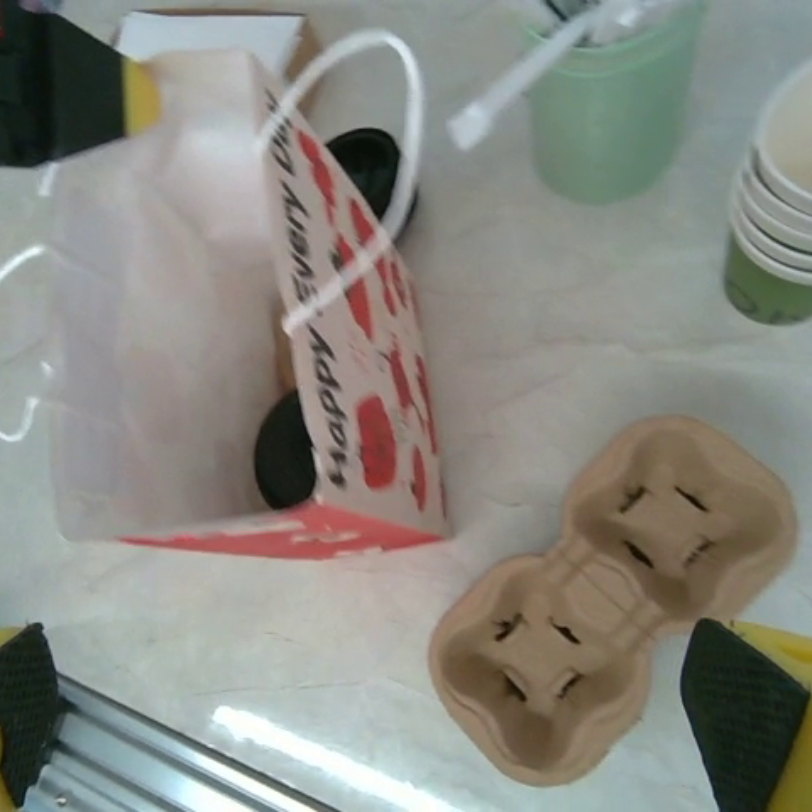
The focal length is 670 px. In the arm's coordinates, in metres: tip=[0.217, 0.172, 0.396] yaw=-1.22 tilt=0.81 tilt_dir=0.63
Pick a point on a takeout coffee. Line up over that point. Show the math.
Takeout coffee: at (283, 454)
Where the gripper would land: (524, 631)
Error right in the picture ≈ -0.143 m
Error up in the picture ≈ 0.113 m
Picture right, in the arm's axes = (cos(yaw), sin(yaw)) = (cos(-1.22), sin(-1.22)) = (0.344, -0.939)
Picture up, in the arm's axes = (-sin(yaw), cos(yaw)) = (0.939, 0.344)
Move = error right × picture right + error up × picture up = -0.143 × (0.344, -0.939) + 0.113 × (0.939, 0.344) = (0.057, 0.173) m
Target = tip + move = (0.217, 0.172) + (0.057, 0.173) = (0.274, 0.345) m
Length of the move = √(0.057² + 0.173²) = 0.182 m
Lined up before the move (within 0.02 m)? 0.182 ≥ 0.02, so no
